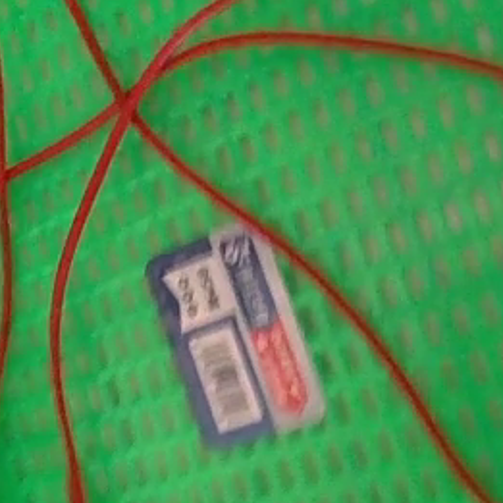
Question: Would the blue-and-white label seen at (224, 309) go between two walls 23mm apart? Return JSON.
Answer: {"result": false}

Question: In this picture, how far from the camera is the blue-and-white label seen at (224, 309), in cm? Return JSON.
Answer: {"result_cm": 19.6}

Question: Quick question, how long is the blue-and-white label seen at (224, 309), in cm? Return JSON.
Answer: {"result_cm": 5.3}

